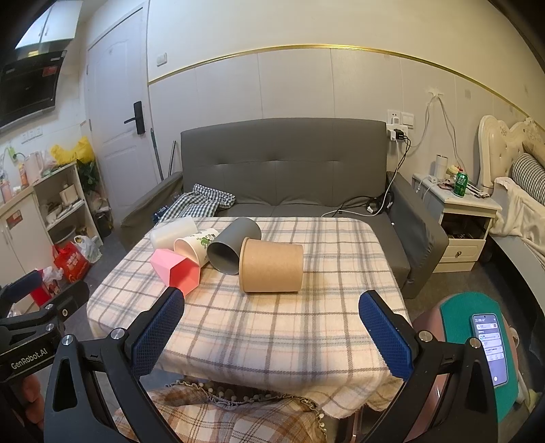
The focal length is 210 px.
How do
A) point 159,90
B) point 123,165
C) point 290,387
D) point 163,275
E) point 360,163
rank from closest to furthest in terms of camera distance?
point 290,387, point 163,275, point 360,163, point 159,90, point 123,165

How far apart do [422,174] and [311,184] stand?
69.7cm

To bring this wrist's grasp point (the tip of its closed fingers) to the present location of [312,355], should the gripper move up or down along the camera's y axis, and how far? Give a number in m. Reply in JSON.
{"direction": "down", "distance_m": 0.120}

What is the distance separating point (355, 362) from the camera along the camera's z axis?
0.203 m

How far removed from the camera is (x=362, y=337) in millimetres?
233

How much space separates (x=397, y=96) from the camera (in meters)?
0.816

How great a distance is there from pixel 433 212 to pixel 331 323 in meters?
0.921

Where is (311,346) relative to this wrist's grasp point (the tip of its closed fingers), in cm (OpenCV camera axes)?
(4.9, 11.3, 10.5)

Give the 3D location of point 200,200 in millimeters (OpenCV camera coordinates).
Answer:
(-381, -148, 1053)

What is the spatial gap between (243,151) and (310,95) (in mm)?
474

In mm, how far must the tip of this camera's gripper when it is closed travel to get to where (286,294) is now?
201

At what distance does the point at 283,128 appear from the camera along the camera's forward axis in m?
0.961

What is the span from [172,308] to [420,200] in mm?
931

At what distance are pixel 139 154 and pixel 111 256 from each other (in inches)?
32.83

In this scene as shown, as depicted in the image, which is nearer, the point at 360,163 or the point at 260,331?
the point at 260,331

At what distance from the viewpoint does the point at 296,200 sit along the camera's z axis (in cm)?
107.3

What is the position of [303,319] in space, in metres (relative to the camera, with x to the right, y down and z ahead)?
(0.043, 0.127, 0.274)

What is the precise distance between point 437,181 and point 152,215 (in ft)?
5.004

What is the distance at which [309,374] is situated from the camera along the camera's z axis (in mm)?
200

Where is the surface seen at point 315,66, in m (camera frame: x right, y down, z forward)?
(0.224, -0.847, 0.843)

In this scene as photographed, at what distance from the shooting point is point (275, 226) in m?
0.506

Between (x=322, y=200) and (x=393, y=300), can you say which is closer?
(x=393, y=300)

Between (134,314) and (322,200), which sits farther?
(322,200)

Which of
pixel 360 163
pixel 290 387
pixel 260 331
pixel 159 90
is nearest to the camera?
pixel 290 387

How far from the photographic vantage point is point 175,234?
39.2 centimetres

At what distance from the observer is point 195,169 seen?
1.141m

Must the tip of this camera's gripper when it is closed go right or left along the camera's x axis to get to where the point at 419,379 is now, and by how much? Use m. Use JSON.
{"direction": "right", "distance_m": 0.046}
